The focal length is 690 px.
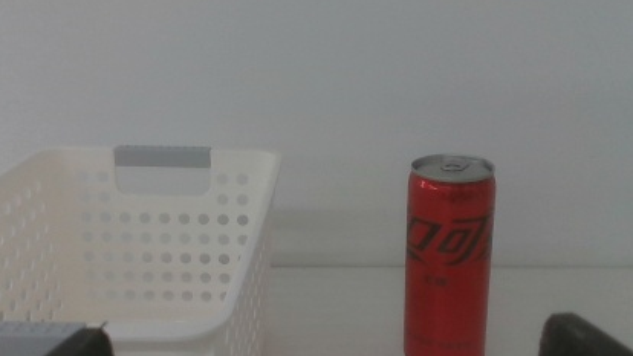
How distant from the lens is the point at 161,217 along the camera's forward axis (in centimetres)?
53.0

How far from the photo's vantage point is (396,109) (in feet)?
2.033

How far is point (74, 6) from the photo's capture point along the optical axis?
58.8 centimetres

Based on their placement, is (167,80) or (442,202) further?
(167,80)

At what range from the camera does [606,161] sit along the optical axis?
63.6cm

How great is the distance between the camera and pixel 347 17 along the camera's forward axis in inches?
23.24

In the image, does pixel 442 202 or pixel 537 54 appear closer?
pixel 442 202

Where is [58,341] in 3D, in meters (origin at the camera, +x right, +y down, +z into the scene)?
(-0.102, 0.065, 0.273)

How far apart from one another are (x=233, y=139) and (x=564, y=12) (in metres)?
0.305

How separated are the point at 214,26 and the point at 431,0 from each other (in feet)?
0.605

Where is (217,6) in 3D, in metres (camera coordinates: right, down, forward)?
(-0.083, -0.144, 0.587)

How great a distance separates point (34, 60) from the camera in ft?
1.987

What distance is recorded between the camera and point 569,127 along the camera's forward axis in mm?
626

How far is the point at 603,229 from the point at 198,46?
1.348 feet

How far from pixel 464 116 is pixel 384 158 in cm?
7.9

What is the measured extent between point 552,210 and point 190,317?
0.347 meters

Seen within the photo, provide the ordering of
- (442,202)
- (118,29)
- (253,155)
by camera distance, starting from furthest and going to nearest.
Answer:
(118,29)
(253,155)
(442,202)

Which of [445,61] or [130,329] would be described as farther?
[445,61]

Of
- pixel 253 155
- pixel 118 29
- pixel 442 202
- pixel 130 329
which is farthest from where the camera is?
pixel 118 29

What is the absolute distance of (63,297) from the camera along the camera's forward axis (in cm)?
54.5

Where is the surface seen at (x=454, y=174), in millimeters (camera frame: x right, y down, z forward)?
(88, -2, 442)

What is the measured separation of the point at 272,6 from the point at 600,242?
376mm

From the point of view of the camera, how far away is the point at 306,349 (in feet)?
1.727
